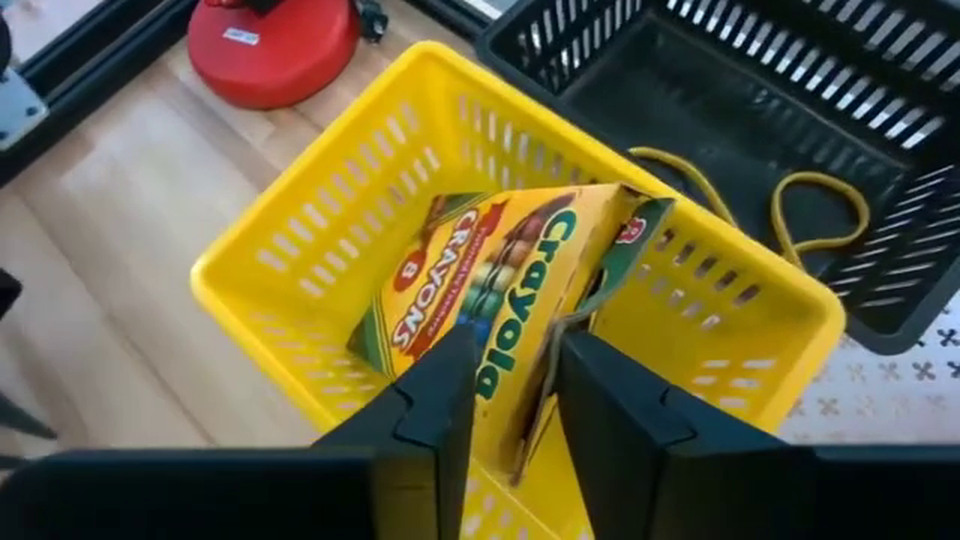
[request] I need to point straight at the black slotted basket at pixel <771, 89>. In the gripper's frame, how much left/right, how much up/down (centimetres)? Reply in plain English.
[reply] The sideways and vertical offset from the gripper's axis to the black slotted basket at pixel <771, 89> is 11 cm right and 6 cm up.
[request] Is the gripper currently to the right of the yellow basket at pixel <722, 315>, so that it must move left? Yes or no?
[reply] No.
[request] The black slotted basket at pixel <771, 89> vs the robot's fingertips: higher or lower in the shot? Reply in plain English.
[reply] The black slotted basket at pixel <771, 89> is higher in the shot.
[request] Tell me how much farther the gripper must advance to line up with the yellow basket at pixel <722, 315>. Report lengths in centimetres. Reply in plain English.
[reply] The along-axis distance from the fingertips to the yellow basket at pixel <722, 315> works out to 5 cm.
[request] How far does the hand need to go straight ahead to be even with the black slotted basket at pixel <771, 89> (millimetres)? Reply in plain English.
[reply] In the pointing direction, the distance still to close between the jaws and the black slotted basket at pixel <771, 89> is 124 mm.
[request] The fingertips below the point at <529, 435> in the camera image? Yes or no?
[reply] No.
